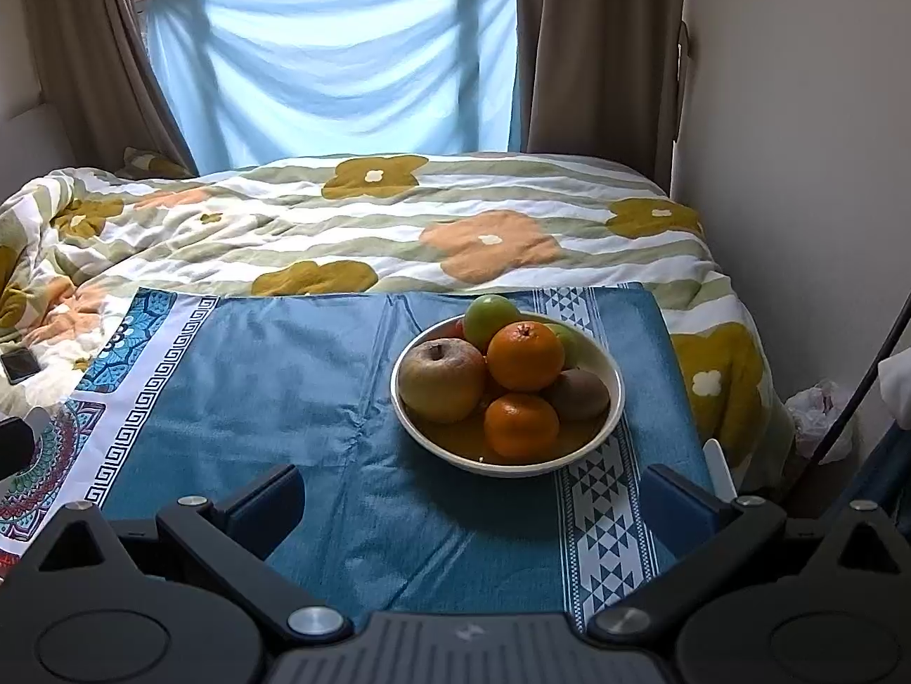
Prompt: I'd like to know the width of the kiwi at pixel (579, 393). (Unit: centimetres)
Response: Around 4.8 centimetres.

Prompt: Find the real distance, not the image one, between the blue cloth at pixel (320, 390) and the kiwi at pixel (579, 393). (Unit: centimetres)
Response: Around 24.2 centimetres.

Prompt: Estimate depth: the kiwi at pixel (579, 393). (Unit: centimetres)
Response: Around 42.0 centimetres.

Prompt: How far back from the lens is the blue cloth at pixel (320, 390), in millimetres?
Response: Around 489 millimetres.

